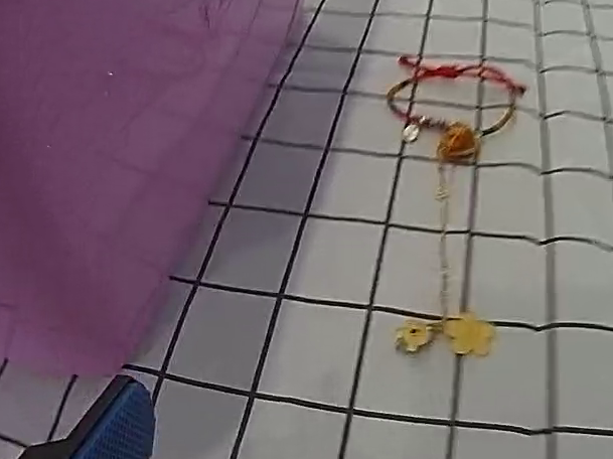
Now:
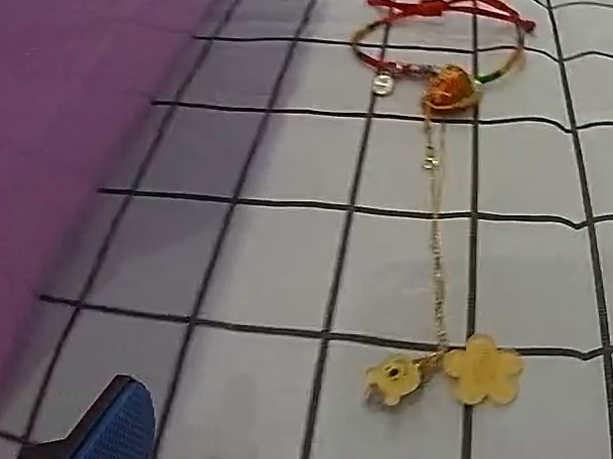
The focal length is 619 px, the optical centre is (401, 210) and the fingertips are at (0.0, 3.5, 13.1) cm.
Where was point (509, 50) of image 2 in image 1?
[505, 109]
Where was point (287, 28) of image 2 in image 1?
[338, 81]
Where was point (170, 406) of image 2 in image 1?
[266, 351]
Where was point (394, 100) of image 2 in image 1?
[417, 145]
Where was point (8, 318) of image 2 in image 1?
[151, 290]
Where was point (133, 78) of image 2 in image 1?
[225, 118]
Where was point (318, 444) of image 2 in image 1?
[363, 378]
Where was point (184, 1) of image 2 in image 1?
[259, 54]
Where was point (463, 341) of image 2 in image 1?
[458, 315]
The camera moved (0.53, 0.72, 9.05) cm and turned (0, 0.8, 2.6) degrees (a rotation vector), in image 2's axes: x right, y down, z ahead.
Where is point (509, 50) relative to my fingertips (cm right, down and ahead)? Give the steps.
Match in image 1: (505, 109)
Lens distortion: small
With the camera's turn undone = (505, 109) rotated by (0, -0.8, -2.6) degrees = (491, 105)
Disparity in y = 105 − 50 = 55 px
Pixels from centre = 105 − 210 = -105 px
Depth = (focal length × move down − pixels from centre × move ahead) / disparity = (619 × 0.72 − (-105) × 9.05) / 55 = (445.68 − (-950.25)) / 55 = 1395.93 / 55 = 25.4 cm
Right of the camera ≈ 4.6 cm
Down from the camera ≈ -6.8 cm
From the fingertips = (right, down, depth) − fingertips = (4.6, -6.8, 25.4) − (0.0, 3.5, 13.1) = (4.6, -10.3, 12.3) cm
Between the fingers? no
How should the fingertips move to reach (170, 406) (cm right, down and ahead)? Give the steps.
Match in image 1: (266, 351)
Lens distortion: too large to triangulate
Estimated depth ≈ 14.6 cm
Right of the camera ≈ -6.0 cm
Down from the camera ≈ 5.0 cm
From the fingertips = (right, down, depth) − fingertips = (-6.0, 5.0, 14.6) − (0.0, 3.5, 13.1) = (-6.0, 1.5, 1.5) cm
Between the fingers? no
